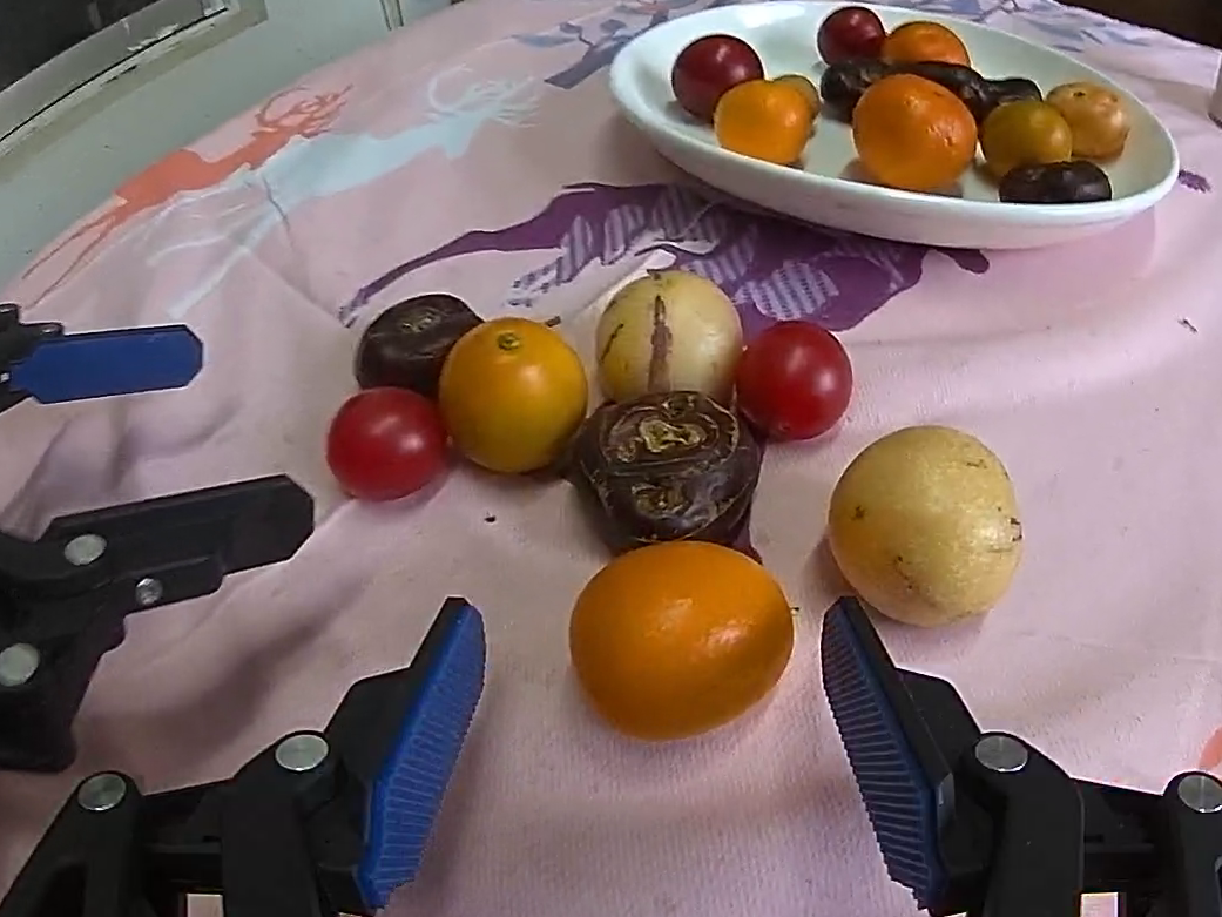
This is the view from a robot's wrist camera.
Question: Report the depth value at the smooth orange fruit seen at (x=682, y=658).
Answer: 11.4 cm from the camera.

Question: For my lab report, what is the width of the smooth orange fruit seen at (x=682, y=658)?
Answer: That'd be about 4.0 cm.

